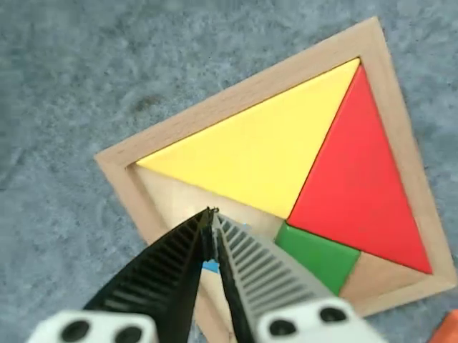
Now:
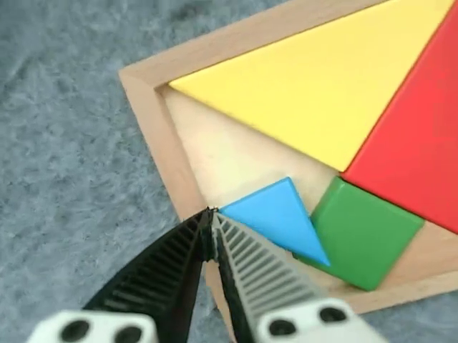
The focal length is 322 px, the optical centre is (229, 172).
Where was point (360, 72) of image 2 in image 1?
[286, 142]
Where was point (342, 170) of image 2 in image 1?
[286, 217]
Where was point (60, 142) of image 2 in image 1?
[58, 210]
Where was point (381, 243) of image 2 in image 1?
[327, 272]
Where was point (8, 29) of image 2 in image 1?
[5, 129]
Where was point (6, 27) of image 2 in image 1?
[3, 127]
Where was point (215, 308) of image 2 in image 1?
[201, 333]
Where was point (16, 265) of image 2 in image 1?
[36, 308]
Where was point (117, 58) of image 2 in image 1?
[93, 143]
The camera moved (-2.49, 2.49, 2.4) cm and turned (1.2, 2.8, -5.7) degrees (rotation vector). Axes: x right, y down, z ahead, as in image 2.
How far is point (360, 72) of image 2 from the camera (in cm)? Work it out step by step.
Same point in image 1: (286, 142)
Lens distortion: small
Corrected for the turn = (286, 142) rotated by (-1.2, -2.8, 5.7) degrees = (272, 154)
Disparity in x = 272 - 360 = -88 px
Pixels from centre = 272 - 229 = 43 px
Depth = (focal length × move right - pixels from centre × move ahead) / disparity = (322 × (-2.49) - 43 × 2.4) / (-88) = (-801.78 - 103.2) / (-88) = -904.98 / (-88) = 10.3 cm
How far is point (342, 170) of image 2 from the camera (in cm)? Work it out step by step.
Same point in image 1: (286, 217)
Lens distortion: small
Corrected for the turn = (286, 217) rotated by (-1.2, -2.8, 5.7) degrees = (265, 228)
Disparity in x = 265 - 342 = -77 px
Pixels from centre = 265 - 229 = 36 px
Depth = (focal length × move right - pixels from centre × move ahead) / disparity = (322 × (-2.49) - 36 × 2.4) / (-77) = (-801.78 - 86.4) / (-77) = -888.18 / (-77) = 11.5 cm
